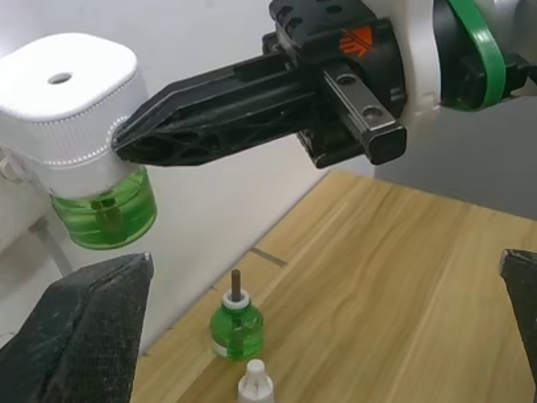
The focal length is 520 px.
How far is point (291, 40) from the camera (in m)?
0.184
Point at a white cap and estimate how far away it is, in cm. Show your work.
Pixel: (255, 389)
Edges: (237, 387), (274, 387)
Span in pixels = 274 - 237 = 37 px
Actual span ~ 2.7 cm
Distance from the camera = focal length * actual span / span in pixels = 520 * 2.7 / 37 = 37.9 cm
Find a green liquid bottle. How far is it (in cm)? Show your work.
Pixel: (104, 204)
Edges: (67, 228), (155, 199)
Span in pixels = sqrt((155 - 67)**2 + (228 - 199)**2) = 93 px
Actual span ~ 3.7 cm
Distance from the camera = focal length * actual span / span in pixels = 520 * 3.7 / 93 = 20.7 cm
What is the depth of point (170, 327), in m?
0.463
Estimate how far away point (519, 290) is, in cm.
9.8
